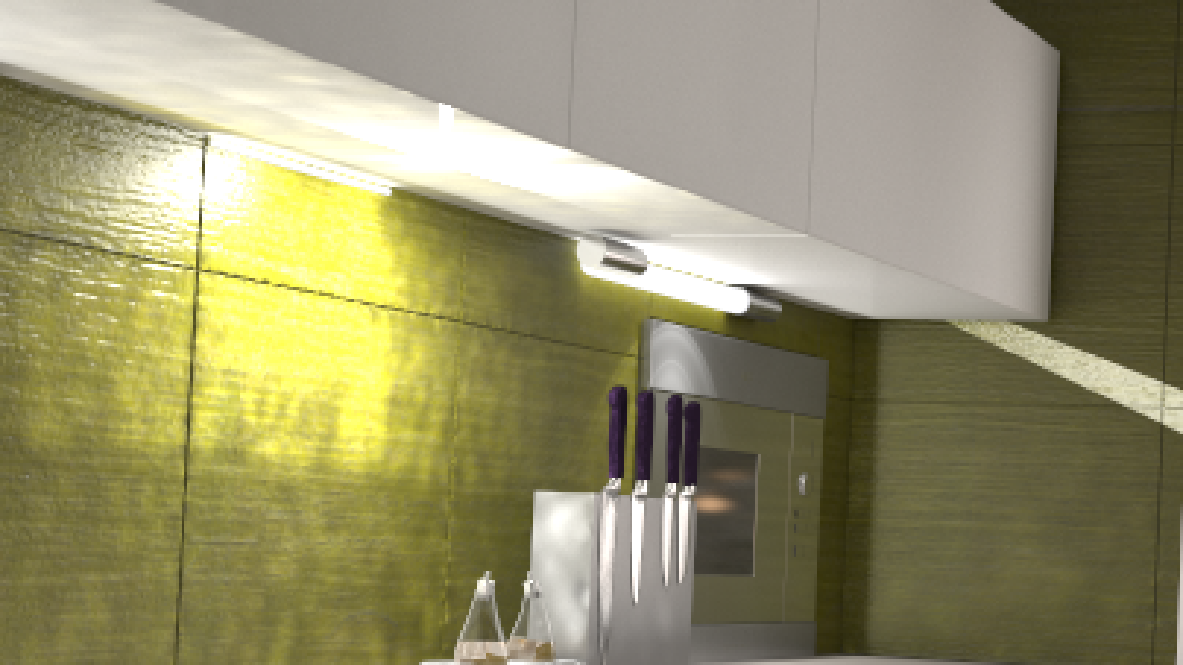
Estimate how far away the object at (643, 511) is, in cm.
312.6
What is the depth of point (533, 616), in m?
2.94
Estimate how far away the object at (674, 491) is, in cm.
321.0
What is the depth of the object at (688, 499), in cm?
325.8
